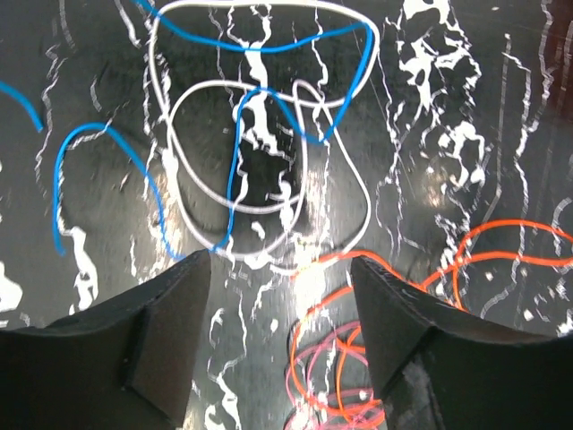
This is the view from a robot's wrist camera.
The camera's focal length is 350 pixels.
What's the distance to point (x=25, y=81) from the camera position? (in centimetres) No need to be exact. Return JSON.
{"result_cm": 19}

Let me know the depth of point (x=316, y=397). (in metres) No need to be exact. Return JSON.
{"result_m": 0.25}

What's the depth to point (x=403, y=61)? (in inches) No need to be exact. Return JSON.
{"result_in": 8}

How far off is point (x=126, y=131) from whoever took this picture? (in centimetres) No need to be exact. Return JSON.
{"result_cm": 20}

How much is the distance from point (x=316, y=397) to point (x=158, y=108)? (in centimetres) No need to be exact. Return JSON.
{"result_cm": 22}

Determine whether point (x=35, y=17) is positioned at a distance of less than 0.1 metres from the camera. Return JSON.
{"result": false}

